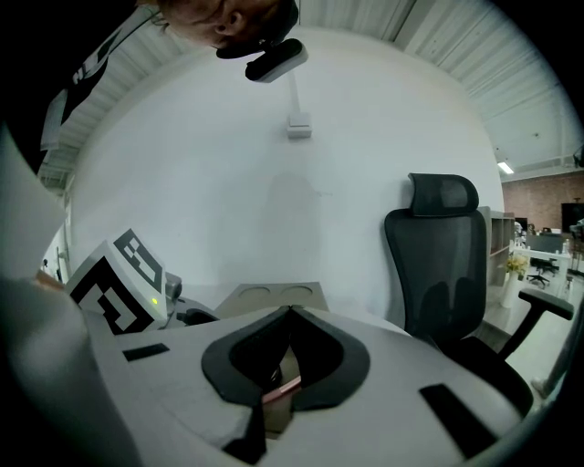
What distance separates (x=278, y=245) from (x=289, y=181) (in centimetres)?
22.2

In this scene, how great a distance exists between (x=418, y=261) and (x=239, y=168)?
0.705m

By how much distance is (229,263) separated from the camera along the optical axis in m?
0.472

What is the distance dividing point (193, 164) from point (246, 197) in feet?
0.928

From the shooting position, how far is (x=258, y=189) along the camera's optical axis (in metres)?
0.454

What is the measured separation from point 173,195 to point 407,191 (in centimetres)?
95.9

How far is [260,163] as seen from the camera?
0.448 m

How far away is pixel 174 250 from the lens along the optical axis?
473 mm

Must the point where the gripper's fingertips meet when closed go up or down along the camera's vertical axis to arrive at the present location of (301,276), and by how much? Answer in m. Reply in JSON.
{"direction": "down", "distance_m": 0.102}

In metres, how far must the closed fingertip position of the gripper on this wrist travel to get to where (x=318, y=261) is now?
0.376

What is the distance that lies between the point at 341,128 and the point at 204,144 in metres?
0.544

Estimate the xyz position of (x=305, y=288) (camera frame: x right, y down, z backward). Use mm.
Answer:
(31, 145, -341)

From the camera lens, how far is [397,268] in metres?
0.388

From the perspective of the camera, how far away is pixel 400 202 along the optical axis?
0.451 m

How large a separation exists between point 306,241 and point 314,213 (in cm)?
9.7

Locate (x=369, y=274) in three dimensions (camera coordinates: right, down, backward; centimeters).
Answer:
(28.7, 15.6, -47.1)

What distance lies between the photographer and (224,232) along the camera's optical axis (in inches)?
18.32

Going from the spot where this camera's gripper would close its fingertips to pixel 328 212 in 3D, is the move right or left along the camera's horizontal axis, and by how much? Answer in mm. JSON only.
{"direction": "right", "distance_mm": 129}

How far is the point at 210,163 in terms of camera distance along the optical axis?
0.449 meters

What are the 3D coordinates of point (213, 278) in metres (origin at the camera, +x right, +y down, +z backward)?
(-0.313, 0.178, -0.477)

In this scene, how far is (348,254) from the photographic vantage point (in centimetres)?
46.6

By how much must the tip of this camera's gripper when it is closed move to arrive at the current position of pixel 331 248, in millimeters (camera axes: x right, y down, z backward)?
(140, 1, -359)

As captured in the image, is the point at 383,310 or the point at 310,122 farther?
the point at 383,310

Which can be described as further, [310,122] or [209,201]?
[209,201]
